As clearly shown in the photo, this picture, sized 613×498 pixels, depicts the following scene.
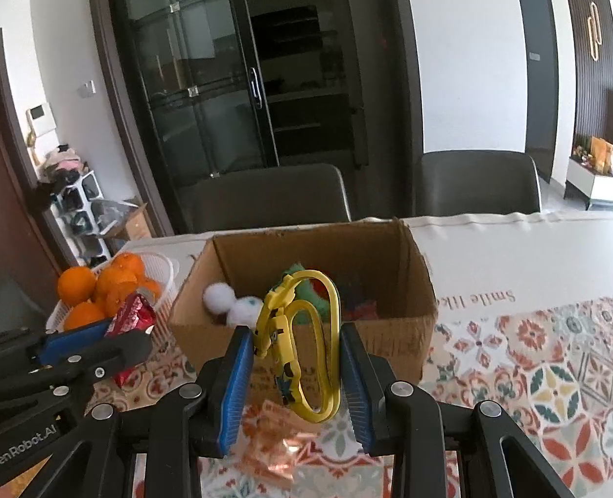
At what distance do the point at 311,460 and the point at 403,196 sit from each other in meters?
1.621

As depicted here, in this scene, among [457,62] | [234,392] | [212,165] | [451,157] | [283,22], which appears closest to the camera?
[234,392]

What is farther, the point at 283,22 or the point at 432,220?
the point at 283,22

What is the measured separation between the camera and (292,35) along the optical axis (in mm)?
2567

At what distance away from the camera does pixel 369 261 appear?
35.3 centimetres

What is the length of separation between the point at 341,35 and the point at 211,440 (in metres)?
1.622

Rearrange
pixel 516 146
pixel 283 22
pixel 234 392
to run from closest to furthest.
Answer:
pixel 234 392
pixel 516 146
pixel 283 22

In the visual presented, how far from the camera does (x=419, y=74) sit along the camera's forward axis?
1.099 metres

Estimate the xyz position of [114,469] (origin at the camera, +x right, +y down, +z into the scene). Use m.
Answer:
(-0.044, 0.051, 0.045)

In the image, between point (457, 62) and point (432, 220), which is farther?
point (457, 62)

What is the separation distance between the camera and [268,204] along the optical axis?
66.1 centimetres

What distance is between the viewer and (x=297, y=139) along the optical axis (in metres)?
3.128

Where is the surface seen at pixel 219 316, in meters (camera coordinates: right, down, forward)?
(-0.099, 0.078, 0.331)

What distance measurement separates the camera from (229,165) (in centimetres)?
155.7

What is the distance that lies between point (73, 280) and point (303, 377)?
1.428 ft

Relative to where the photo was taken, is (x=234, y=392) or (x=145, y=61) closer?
(x=234, y=392)

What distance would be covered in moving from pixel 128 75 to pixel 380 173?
1.536 m

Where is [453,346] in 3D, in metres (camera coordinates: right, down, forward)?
(0.192, 0.125, 0.344)

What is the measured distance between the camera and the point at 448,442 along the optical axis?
62 millimetres

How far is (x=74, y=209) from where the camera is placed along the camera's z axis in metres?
1.402

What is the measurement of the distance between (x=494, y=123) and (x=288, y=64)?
2.343 m

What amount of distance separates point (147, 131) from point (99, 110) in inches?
13.24

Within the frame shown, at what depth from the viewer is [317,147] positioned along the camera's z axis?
10.352ft
